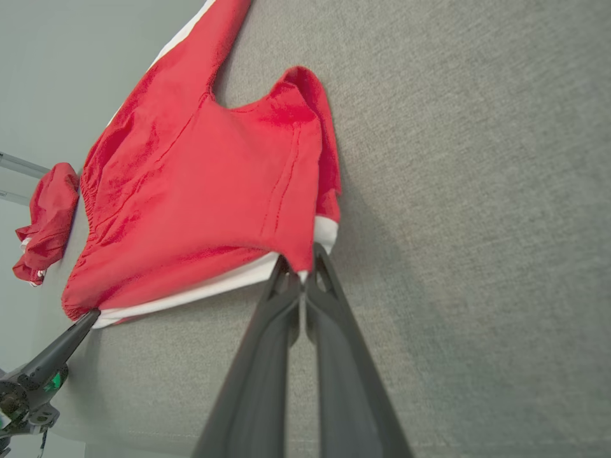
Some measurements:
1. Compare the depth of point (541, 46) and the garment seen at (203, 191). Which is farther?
the garment seen at (203, 191)
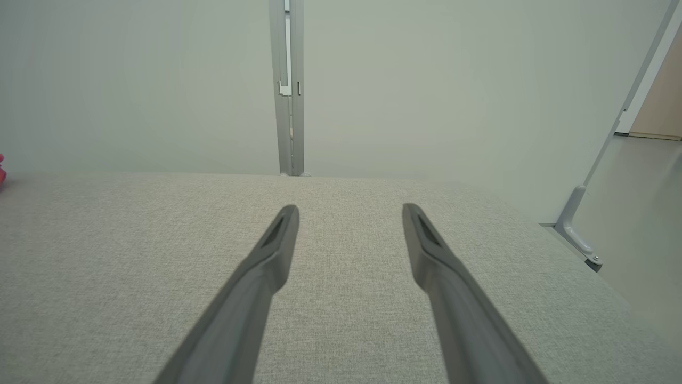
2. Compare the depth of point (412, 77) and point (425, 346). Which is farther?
point (412, 77)
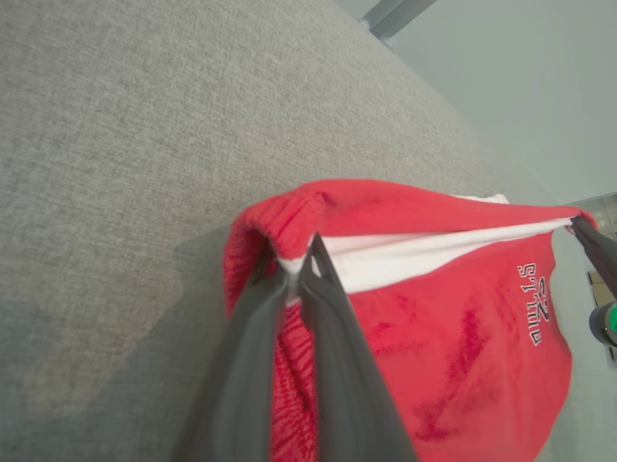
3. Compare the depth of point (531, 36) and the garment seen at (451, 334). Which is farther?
point (531, 36)
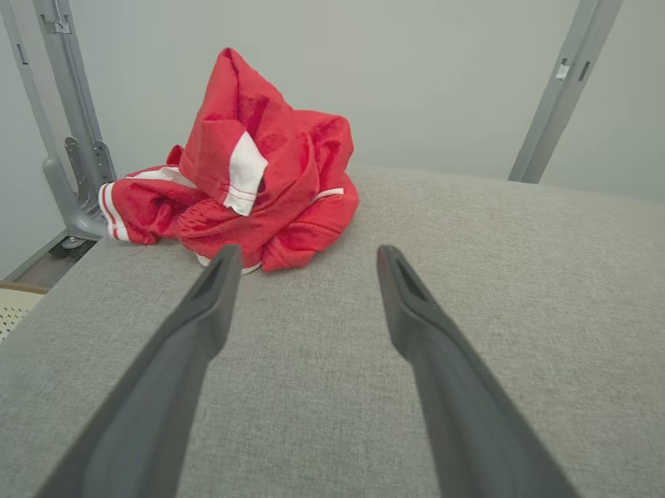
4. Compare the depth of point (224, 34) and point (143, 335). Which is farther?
point (224, 34)
